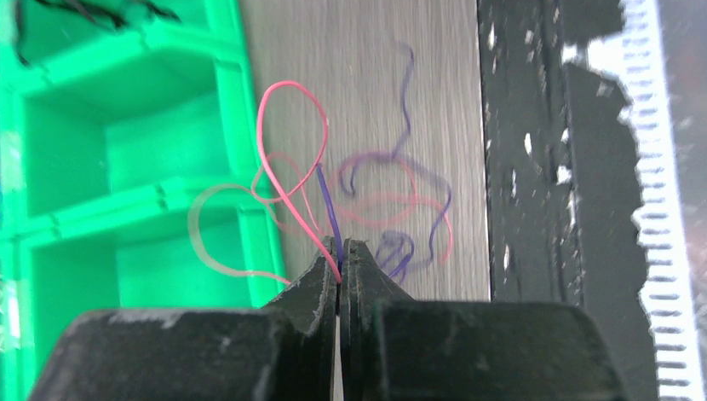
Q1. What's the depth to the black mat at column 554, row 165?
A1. 10.9 in.

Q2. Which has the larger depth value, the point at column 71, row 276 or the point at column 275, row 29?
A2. The point at column 275, row 29.

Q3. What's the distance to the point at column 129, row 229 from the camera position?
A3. 10.6 in.

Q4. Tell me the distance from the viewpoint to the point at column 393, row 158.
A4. 11.9 in.

